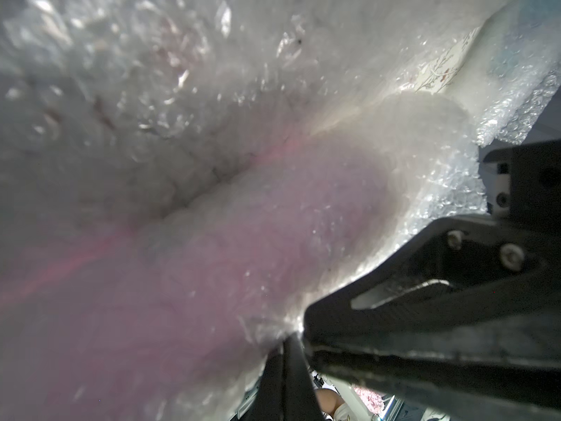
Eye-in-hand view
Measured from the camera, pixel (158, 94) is 6.8cm away.
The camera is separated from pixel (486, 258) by 7.6cm.
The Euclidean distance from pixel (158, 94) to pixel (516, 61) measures 31.7cm.
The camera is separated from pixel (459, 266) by 8.5cm.
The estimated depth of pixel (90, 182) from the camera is 6.9cm.
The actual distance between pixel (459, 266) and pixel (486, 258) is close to 0.9cm.
